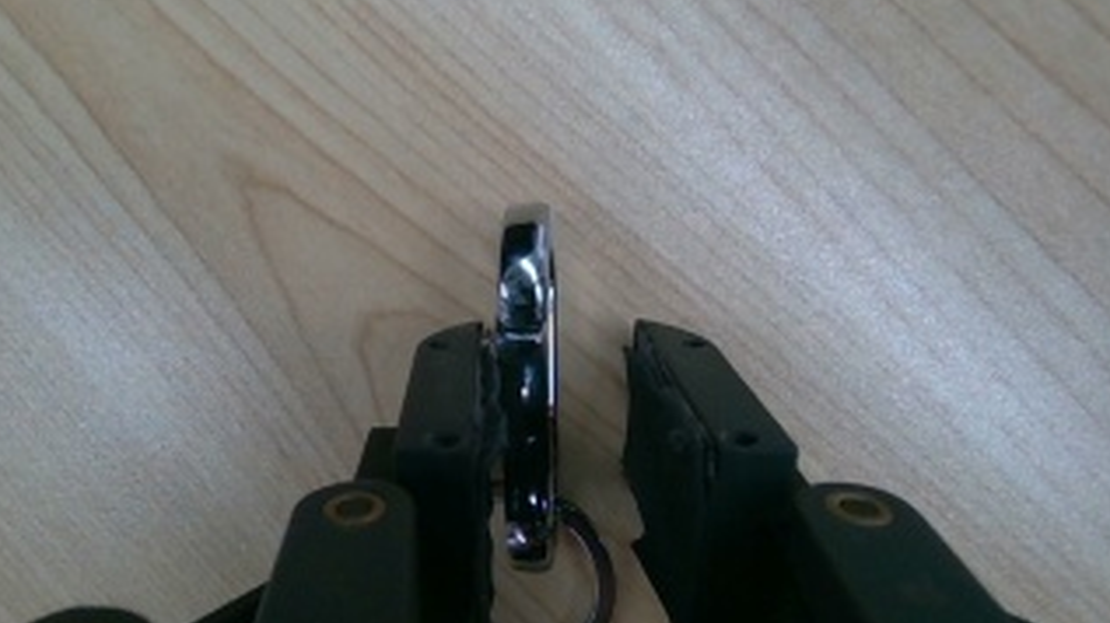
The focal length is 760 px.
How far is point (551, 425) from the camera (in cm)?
8.4
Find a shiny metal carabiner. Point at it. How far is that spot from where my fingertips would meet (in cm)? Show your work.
Where the fingertips would meet: pixel (556, 386), depth ≈ 11.2 cm
Shiny metal carabiner: pixel (530, 383), depth ≈ 8.2 cm
Ahead = object depth − fingertip depth = 8.2 − 11.2 = -3.0 cm
Right of the fingertips ≈ -0.5 cm
Down from the fingertips ≈ -0.2 cm
Straight-line distance = √(ahead² + right² + down²) = √((-3.0)² + (-0.5)² + (-0.2)²) = 3.0 cm
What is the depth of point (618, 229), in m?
0.111
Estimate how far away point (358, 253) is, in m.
0.114
